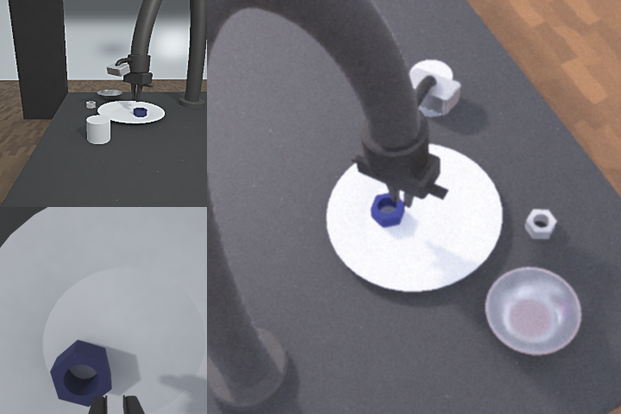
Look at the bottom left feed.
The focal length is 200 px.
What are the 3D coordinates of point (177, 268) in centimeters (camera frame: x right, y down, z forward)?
(5.0, -2.8, 13.4)

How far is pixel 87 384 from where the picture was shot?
0.497 ft

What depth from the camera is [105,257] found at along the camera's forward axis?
0.434 feet

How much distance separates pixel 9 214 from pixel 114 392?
15.2 cm

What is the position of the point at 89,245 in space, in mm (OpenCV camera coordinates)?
(-9, -42, 127)

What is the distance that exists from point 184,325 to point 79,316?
0.08 metres

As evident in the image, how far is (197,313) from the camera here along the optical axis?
145mm

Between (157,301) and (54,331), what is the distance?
3.13 inches

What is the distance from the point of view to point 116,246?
0.13 m

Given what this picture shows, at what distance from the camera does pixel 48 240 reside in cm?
12.4

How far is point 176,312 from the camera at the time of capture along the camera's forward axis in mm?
145

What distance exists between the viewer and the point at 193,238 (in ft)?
0.41

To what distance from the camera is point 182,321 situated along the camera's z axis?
0.15 meters

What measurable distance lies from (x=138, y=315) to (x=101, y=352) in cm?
3.8

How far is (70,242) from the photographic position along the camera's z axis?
0.13 metres

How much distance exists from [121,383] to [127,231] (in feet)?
0.38

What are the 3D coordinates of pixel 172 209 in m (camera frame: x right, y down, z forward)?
(0.042, -0.061, 0.118)
